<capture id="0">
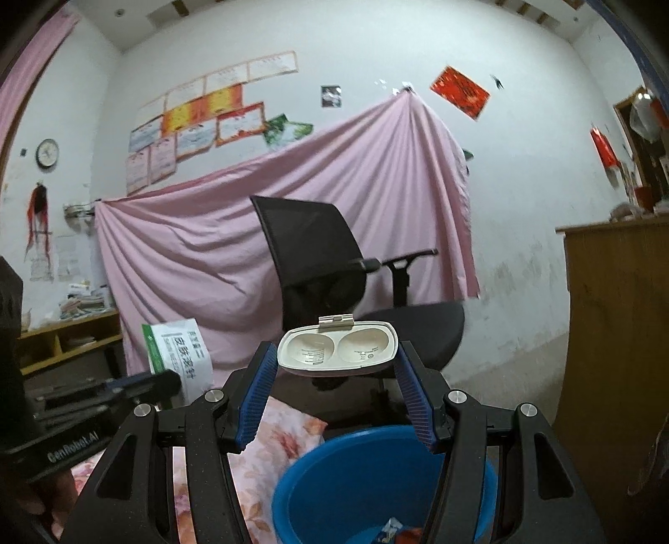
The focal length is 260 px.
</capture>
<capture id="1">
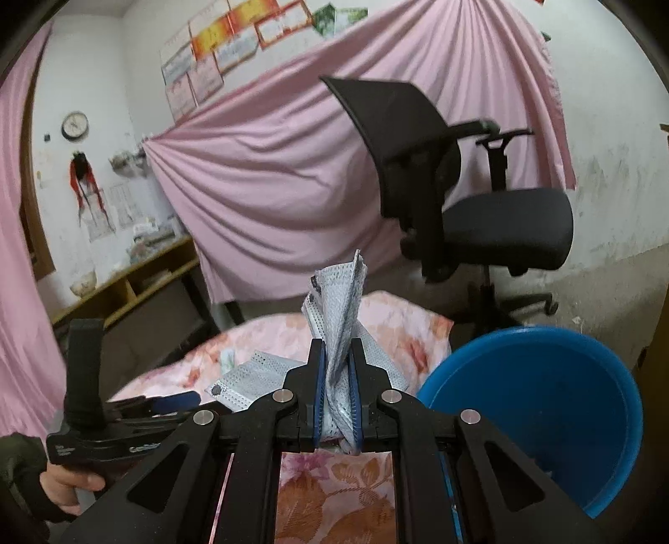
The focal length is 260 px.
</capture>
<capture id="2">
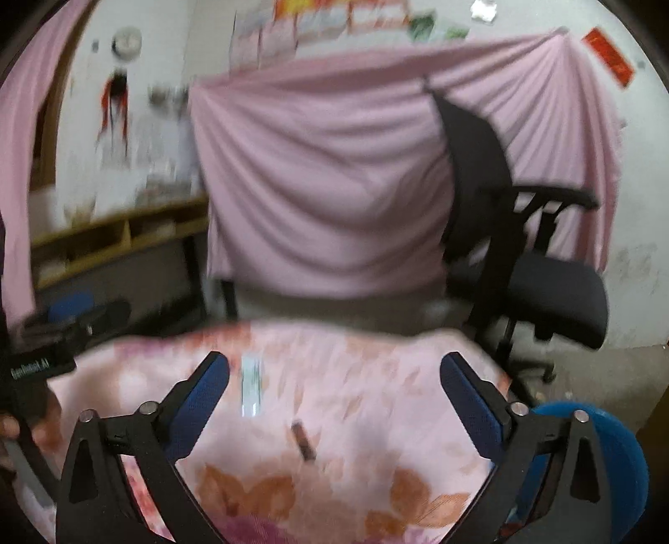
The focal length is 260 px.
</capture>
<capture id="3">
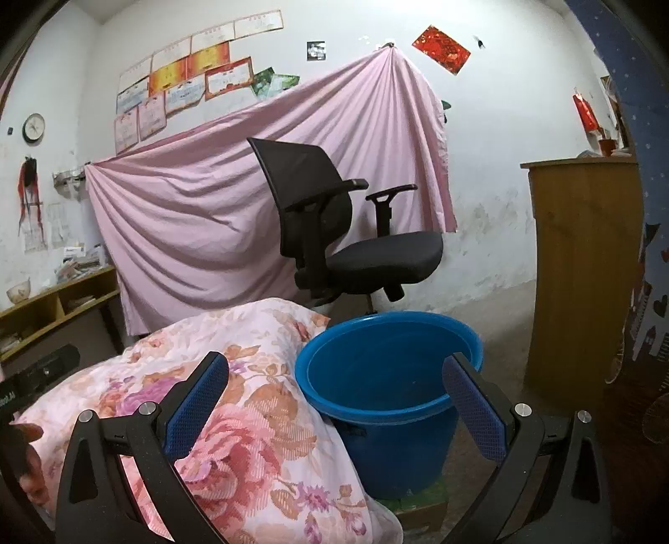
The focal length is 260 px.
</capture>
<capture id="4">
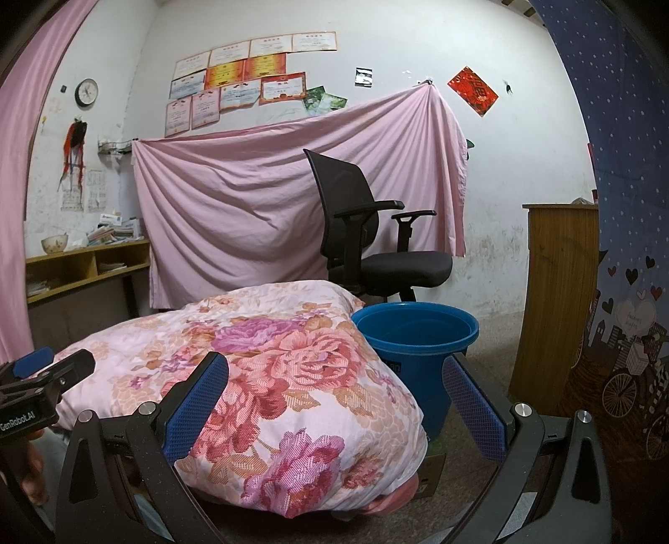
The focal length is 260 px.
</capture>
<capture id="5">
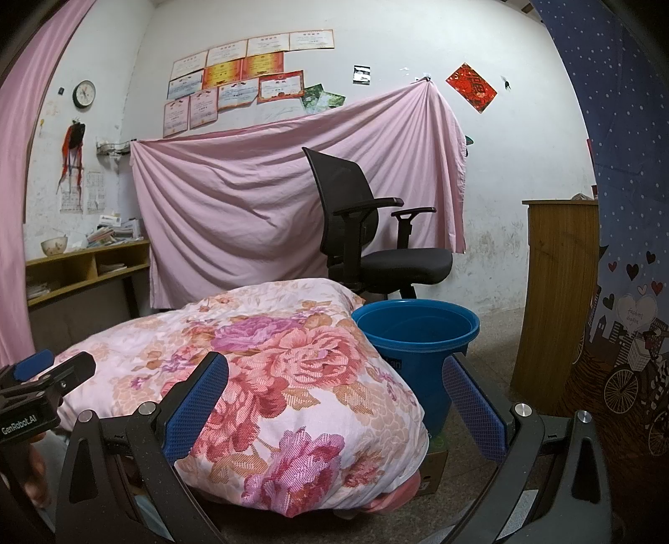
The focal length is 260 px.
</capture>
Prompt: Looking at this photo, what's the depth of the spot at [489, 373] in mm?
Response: The spot at [489, 373] has a depth from the camera of 932 millimeters.

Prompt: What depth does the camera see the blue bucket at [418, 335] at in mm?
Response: In camera coordinates, the blue bucket at [418, 335] has a depth of 610 millimeters.

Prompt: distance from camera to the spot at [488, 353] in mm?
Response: The distance from the camera to the spot at [488, 353] is 1085 millimeters.

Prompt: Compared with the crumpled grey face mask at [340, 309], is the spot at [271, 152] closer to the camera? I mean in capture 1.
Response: No.

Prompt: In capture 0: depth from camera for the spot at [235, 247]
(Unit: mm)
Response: By my estimate, the spot at [235, 247] is 1060 millimeters from the camera.

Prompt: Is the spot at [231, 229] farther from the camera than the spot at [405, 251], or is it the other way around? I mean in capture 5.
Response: Measured from the camera, the farther of the spot at [231, 229] and the spot at [405, 251] is the spot at [231, 229].

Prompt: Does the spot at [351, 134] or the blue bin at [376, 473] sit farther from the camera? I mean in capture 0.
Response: Between the spot at [351, 134] and the blue bin at [376, 473], the object deeper in the scene is the spot at [351, 134].

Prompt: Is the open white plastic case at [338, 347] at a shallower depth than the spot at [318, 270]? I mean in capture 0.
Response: Yes.

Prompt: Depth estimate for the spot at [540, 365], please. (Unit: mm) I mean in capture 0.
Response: The distance from the camera to the spot at [540, 365] comes out to 976 millimeters.

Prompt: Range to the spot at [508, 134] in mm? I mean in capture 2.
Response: The distance from the camera to the spot at [508, 134] comes out to 653 millimeters.

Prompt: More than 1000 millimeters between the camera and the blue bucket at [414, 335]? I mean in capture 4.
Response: No.

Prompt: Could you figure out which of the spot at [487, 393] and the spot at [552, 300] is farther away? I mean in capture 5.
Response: Between the spot at [487, 393] and the spot at [552, 300], the one lying at greater depth is the spot at [552, 300].

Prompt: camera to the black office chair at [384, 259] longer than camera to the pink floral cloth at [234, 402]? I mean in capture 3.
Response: Yes.

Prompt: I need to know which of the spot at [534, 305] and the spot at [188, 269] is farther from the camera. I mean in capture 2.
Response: Of the spot at [534, 305] and the spot at [188, 269], the one farther from the camera is the spot at [188, 269].

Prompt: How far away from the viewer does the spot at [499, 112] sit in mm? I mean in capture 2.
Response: The spot at [499, 112] sits 639 millimeters from the camera.

